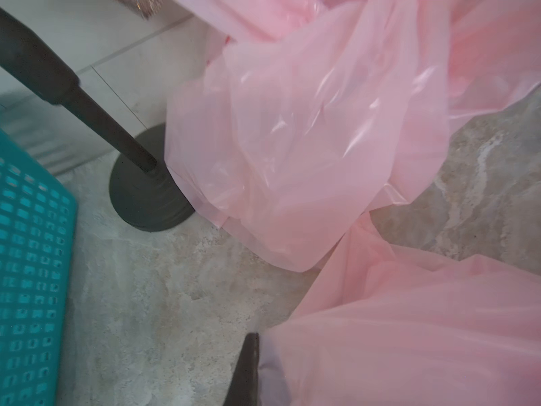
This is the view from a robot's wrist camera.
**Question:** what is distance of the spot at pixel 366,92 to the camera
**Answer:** 0.094 m

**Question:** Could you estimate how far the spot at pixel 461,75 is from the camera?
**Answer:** 0.107 m

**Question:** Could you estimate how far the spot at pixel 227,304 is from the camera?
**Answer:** 0.180 m

